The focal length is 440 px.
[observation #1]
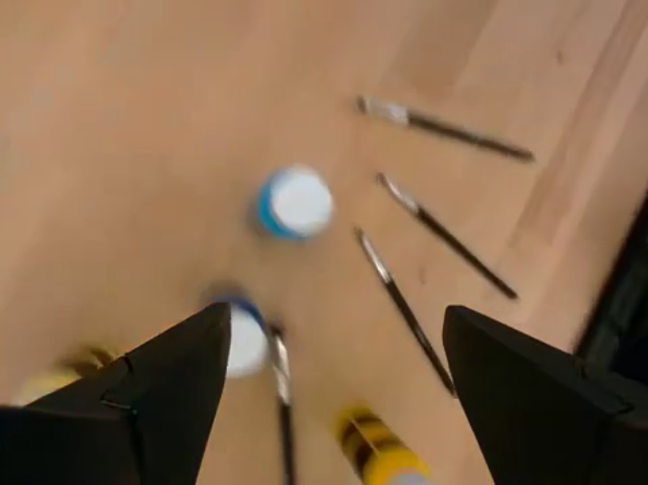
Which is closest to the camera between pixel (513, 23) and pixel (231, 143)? pixel (231, 143)
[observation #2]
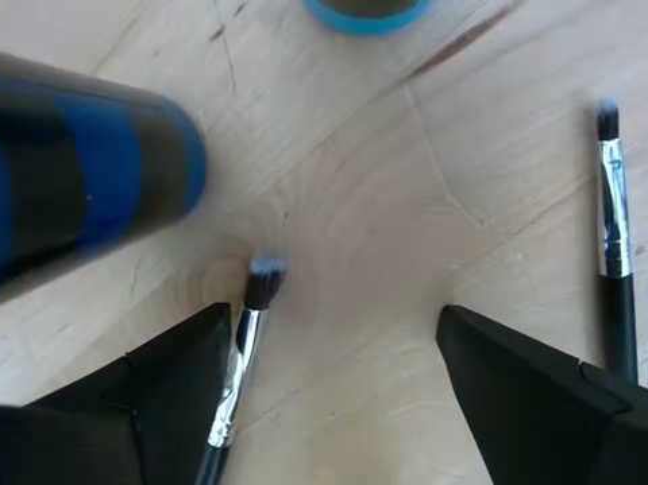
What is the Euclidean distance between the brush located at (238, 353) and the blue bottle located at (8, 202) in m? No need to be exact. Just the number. 0.07
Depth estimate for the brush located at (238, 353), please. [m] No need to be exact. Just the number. 0.11
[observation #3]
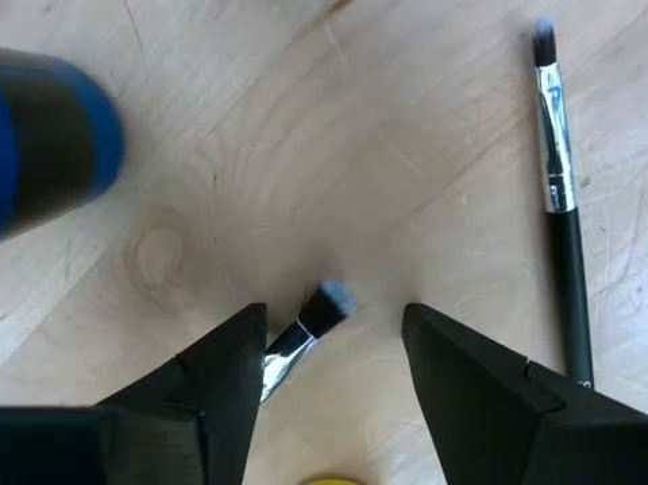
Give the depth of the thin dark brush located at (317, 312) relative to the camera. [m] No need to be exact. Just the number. 0.10
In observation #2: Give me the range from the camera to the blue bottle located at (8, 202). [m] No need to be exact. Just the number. 0.04
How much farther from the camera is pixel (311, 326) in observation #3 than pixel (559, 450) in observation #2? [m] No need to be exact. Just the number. 0.04
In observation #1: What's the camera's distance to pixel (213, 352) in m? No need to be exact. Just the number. 0.09
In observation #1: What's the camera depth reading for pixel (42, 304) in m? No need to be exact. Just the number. 0.25
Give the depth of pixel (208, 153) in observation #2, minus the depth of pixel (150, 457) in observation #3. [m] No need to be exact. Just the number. 0.06
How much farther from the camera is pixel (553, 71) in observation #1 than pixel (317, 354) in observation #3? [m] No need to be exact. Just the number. 0.23
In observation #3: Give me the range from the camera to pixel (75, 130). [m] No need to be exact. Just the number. 0.07
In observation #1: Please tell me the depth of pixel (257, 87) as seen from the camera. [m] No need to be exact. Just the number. 0.28
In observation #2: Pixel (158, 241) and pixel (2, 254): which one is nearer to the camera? pixel (2, 254)
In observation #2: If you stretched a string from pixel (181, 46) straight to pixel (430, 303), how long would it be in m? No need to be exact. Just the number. 0.08
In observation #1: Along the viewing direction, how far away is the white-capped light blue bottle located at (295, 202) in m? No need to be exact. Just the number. 0.19
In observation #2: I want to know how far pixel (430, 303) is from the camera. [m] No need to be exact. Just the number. 0.11
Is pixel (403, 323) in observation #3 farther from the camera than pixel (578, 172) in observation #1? no
